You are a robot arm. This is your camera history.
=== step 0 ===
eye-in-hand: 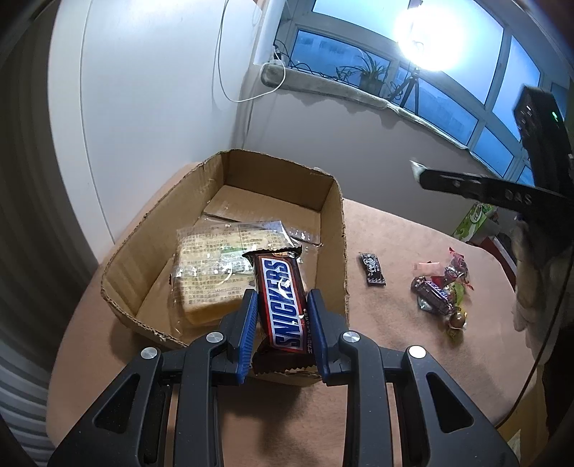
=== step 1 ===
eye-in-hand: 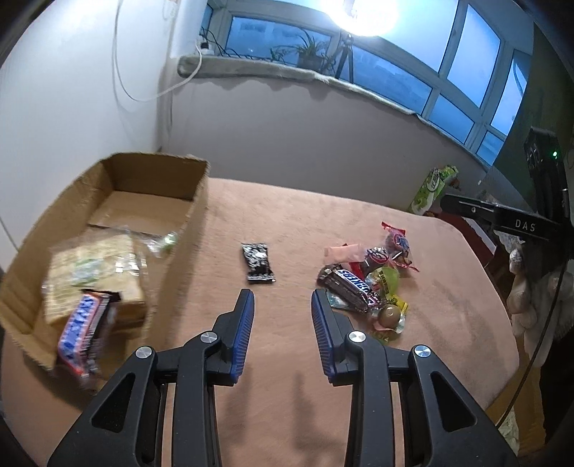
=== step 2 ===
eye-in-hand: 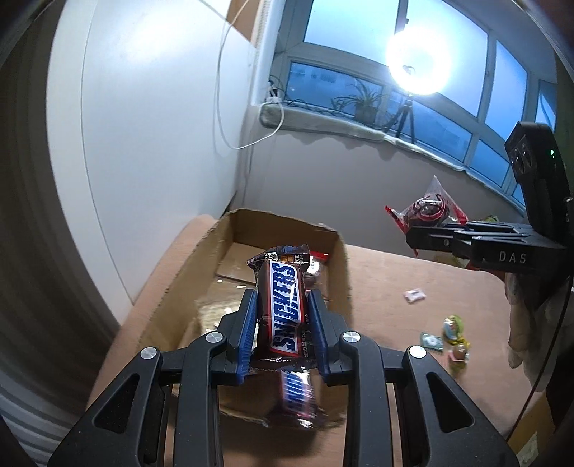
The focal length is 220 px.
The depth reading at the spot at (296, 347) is 98 millimetres.
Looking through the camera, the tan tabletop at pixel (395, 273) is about 361 millimetres away.
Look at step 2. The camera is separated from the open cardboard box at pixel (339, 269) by 275 millimetres.
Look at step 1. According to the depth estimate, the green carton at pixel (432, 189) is 815 millimetres from the camera.
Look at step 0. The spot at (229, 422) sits 118 millimetres from the camera.
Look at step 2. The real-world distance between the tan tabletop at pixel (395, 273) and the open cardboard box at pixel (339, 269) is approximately 158 millimetres.
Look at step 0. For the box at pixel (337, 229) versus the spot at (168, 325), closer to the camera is the spot at (168, 325).
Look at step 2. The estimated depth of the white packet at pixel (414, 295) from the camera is 320 millimetres.
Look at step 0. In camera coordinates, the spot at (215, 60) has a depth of 320 millimetres.
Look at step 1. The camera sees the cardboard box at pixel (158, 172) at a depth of 250 millimetres.
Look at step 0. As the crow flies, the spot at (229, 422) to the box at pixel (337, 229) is 208 millimetres.
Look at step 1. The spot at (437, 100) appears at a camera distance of 1186 millimetres.
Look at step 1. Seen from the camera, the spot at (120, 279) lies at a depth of 138 millimetres.
